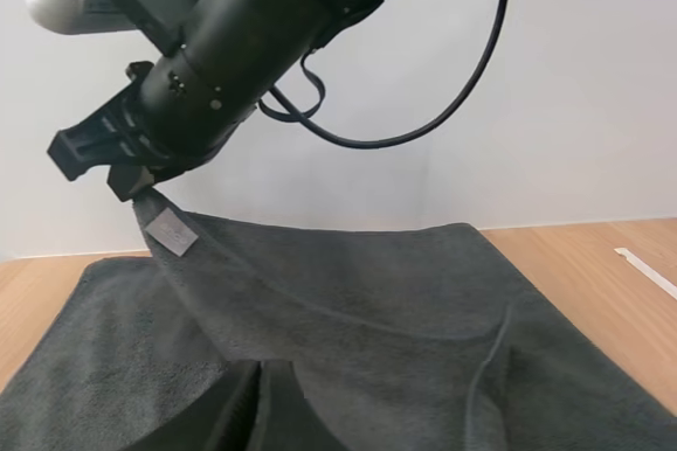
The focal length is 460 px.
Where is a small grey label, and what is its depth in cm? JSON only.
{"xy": [167, 227], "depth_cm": 33.2}
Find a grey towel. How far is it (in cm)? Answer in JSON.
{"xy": [526, 442], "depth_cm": 25.7}
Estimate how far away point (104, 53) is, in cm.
39.3
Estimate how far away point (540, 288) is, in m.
0.392
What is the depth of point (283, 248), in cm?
43.7
